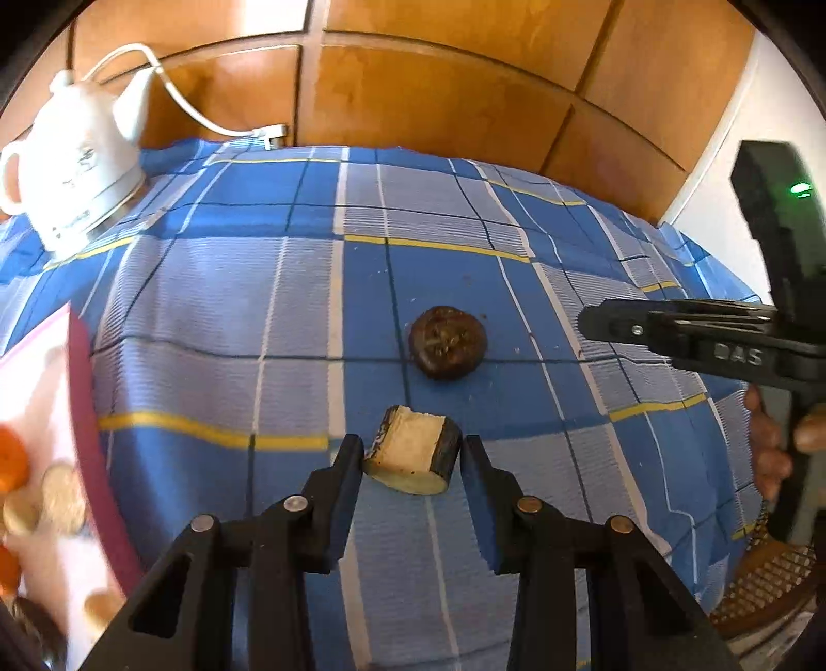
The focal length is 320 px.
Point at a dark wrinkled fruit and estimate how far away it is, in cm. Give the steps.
Location: (448, 341)
Edge pixels: (421, 314), (472, 369)
Span in the image = sqrt((472 - 421)**2 + (369 - 314)**2) = 75 px
Real span ~ 4.1 cm
Distance = focal length * real span / span in the image = 320 * 4.1 / 75 = 17.5 cm
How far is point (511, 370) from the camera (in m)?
0.190
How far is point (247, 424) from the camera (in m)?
0.134
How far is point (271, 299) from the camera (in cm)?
17.9
